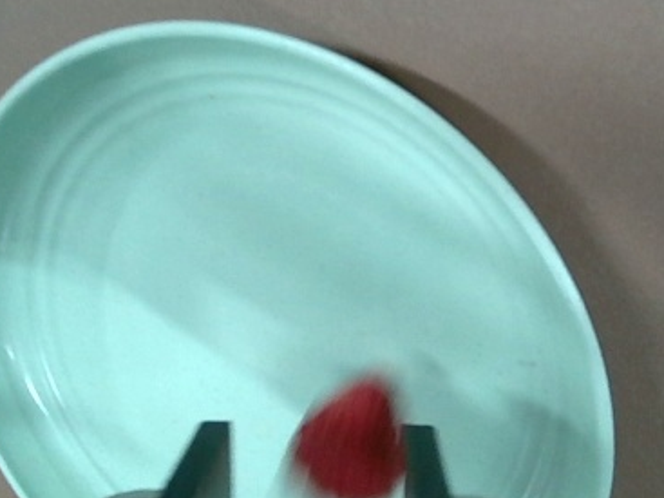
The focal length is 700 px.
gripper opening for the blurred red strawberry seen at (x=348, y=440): 1 in.
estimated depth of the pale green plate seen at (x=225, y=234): 8 in.
